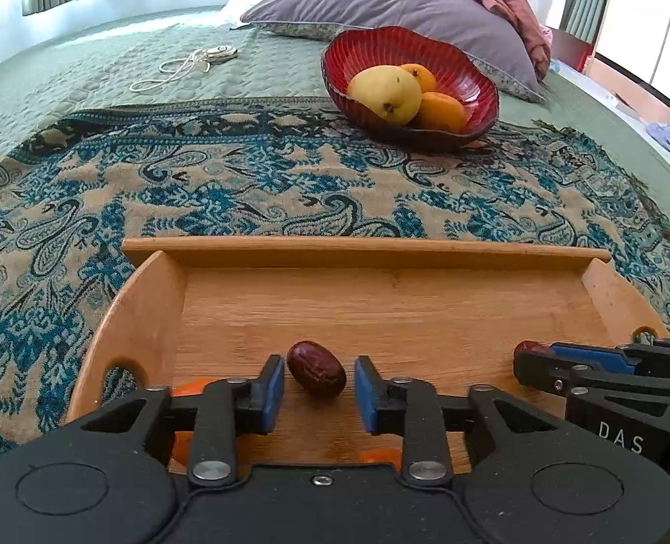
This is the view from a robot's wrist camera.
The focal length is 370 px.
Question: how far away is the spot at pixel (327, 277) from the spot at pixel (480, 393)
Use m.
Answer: 0.139 metres

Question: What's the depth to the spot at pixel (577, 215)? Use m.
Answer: 0.330 metres

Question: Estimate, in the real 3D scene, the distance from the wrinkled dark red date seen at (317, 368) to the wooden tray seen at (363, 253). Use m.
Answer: 0.088 metres

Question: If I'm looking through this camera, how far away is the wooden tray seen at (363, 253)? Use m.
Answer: 0.222 metres

